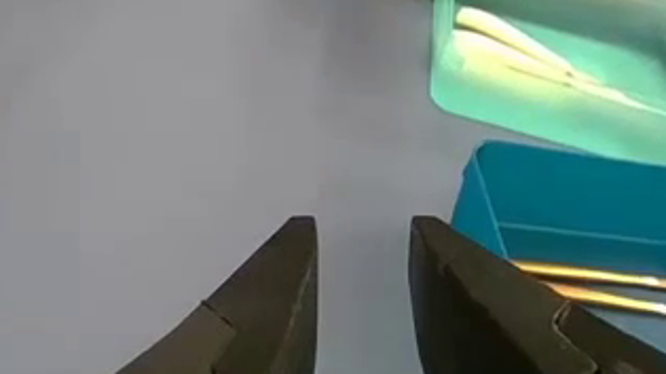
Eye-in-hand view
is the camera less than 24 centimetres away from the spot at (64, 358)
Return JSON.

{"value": false}

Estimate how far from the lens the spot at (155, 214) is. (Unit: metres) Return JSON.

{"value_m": 0.400}

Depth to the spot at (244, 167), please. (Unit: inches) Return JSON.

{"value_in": 17.4}

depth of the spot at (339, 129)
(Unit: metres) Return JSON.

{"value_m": 0.489}

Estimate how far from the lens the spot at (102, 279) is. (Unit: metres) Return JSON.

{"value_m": 0.362}

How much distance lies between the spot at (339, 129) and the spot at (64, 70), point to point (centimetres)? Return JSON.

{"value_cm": 19.5}

